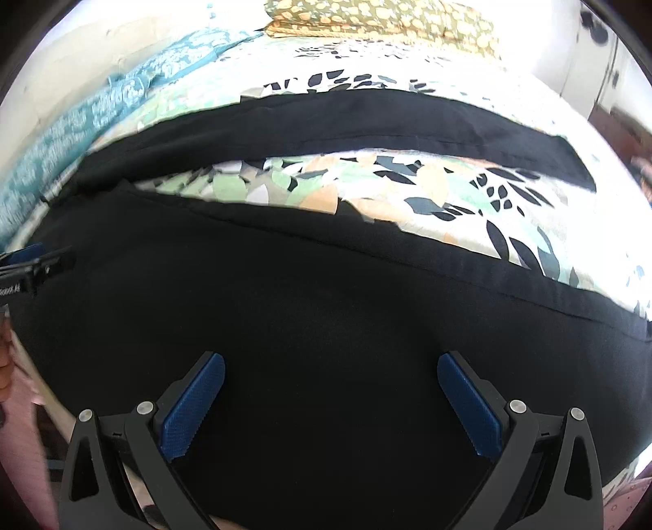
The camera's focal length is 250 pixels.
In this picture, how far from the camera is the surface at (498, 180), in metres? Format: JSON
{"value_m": 0.19}
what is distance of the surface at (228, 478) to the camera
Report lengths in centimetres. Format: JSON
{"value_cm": 8}
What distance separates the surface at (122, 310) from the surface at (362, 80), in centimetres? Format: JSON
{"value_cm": 45}
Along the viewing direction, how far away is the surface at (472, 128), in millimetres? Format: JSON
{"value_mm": 233}
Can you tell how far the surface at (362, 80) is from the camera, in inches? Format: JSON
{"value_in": 13}
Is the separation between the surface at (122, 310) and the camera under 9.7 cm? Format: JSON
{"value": false}
